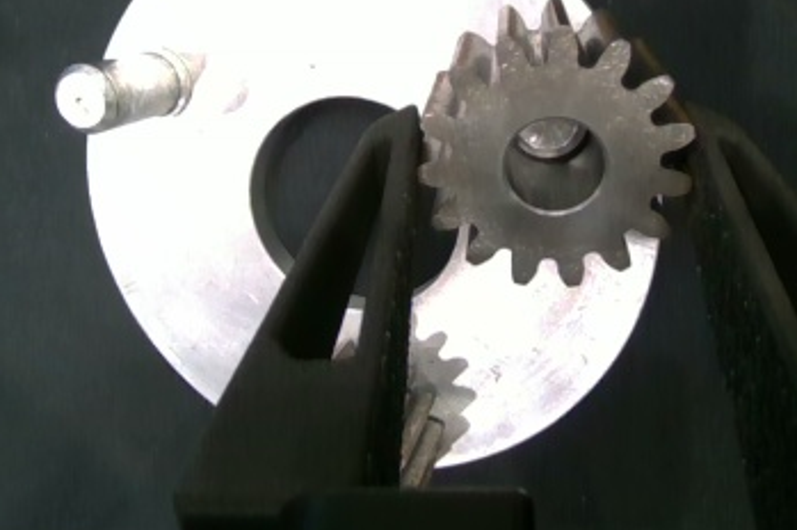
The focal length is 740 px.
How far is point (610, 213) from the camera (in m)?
0.110
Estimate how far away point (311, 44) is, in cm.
16.4
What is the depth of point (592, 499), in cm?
18.3
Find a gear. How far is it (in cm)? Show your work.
Location: (546, 174)
Edge pixels: (434, 89), (652, 199)
Apparent size = √((652 - 434)² + (199 - 89)²) = 244 px
True size ≈ 3.6 cm
Distance = focal length · true size / apparent size = 740 · 3.6 / 244 = 10.9 cm
